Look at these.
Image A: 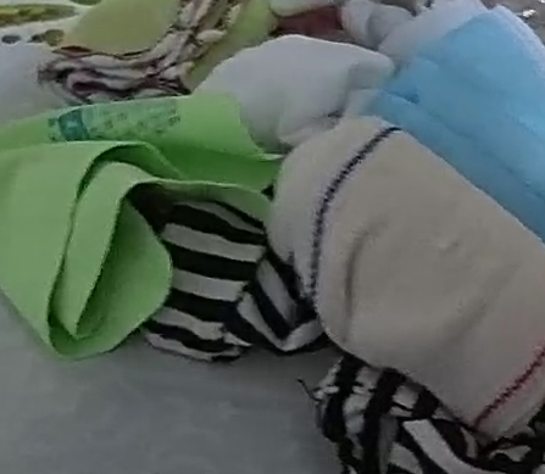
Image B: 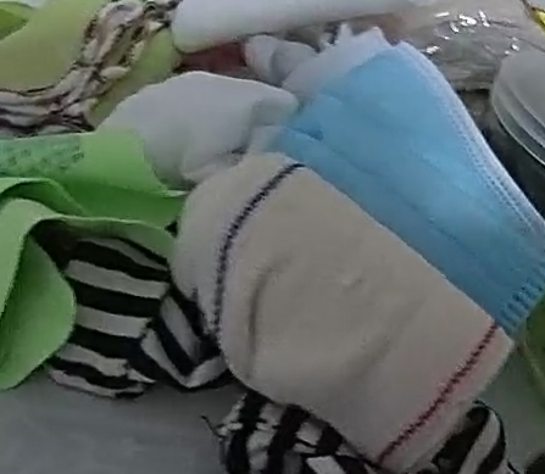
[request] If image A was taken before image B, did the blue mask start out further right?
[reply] yes
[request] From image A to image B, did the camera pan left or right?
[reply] right
